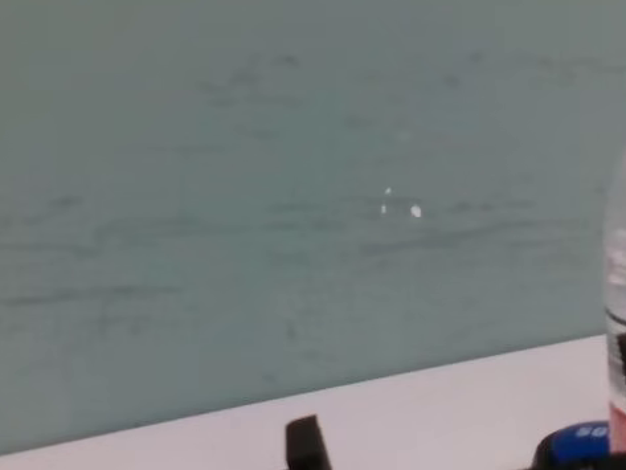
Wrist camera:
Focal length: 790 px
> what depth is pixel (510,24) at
About 597 mm from the camera.
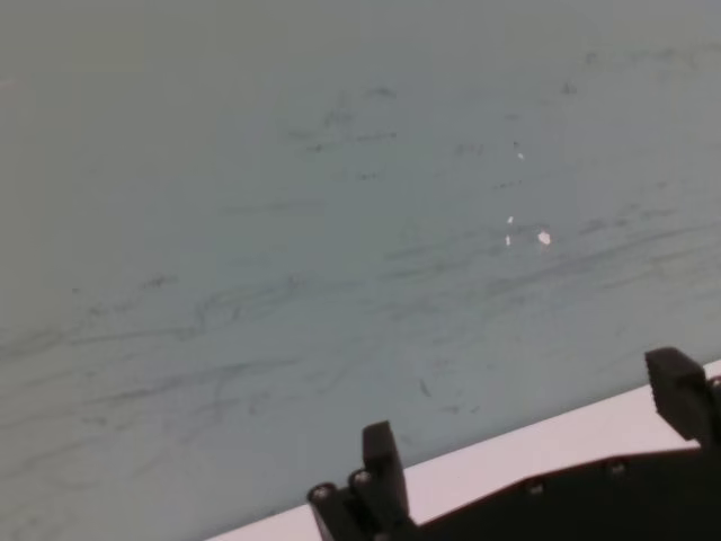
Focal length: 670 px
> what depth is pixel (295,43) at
About 401 mm from the camera.
